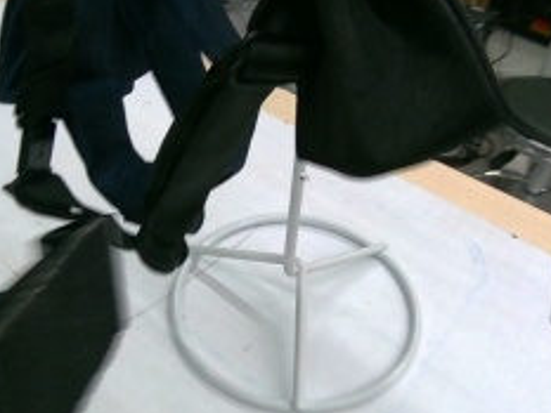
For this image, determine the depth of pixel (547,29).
254.6 centimeters
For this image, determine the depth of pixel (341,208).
35.5 centimeters
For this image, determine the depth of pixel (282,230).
33.1 centimeters
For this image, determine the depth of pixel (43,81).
14.6 centimeters
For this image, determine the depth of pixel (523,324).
28.7 centimeters
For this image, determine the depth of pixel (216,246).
31.5 centimeters
